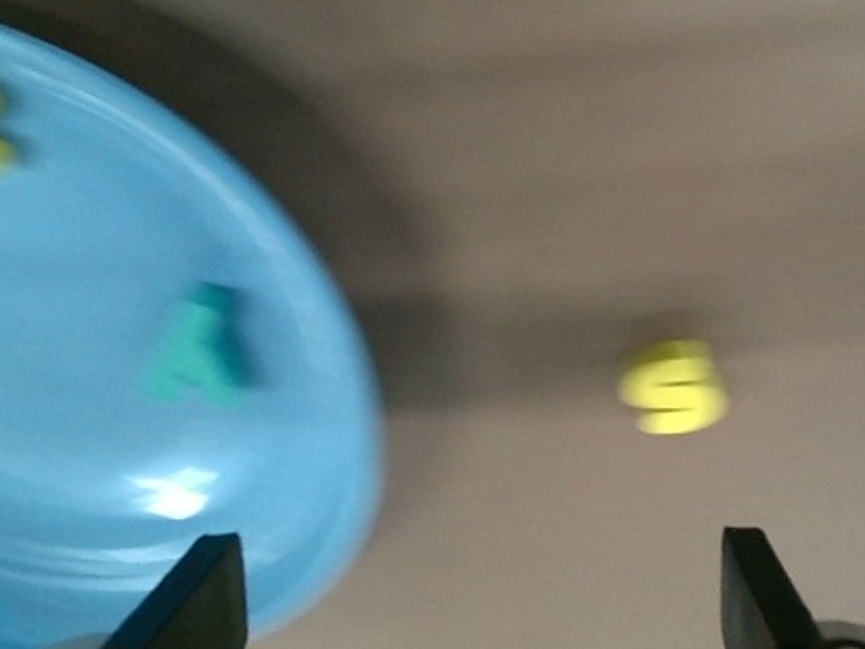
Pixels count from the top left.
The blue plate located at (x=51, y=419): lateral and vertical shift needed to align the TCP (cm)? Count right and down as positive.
-12.6, -0.6
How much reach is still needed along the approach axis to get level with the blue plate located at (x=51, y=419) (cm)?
6.2
